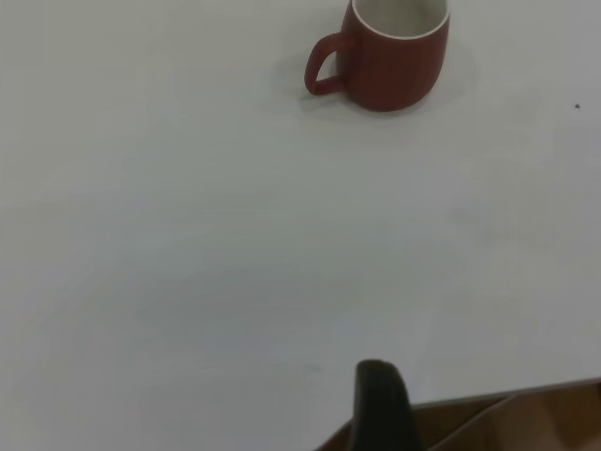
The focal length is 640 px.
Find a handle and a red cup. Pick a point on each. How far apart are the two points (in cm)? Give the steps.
Handle: at (336, 42), depth ~ 52.0 cm
Red cup: at (389, 46), depth ~ 50.3 cm
Difference in the image plane ~ 4.1 cm
Depth difference = 52.0 - 50.3 = 1.7 cm
Total distance = sqrt(difference in the image plane**2 + depth difference**2) = sqrt(4.1**2 + 1.7**2) = 4.4 cm
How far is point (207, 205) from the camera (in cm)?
53.2
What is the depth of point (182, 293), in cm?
49.7
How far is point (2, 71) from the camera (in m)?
0.595
